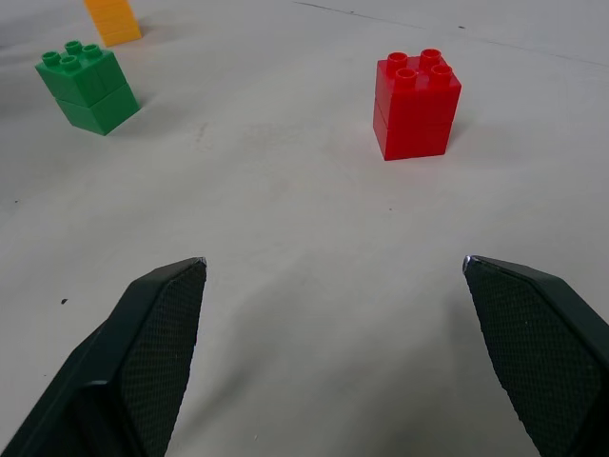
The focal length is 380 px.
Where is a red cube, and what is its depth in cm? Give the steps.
Position in the image: (415, 104)
Edges: (417, 55), (417, 157)
Size in the image = 157 - 55 = 102 px
Real size ≈ 4.6 cm
Distance = focal length * real size / size in the image = 380 * 4.6 / 102 = 17.1 cm
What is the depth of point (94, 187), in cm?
18.0
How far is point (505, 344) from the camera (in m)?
0.082
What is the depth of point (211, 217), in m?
0.157
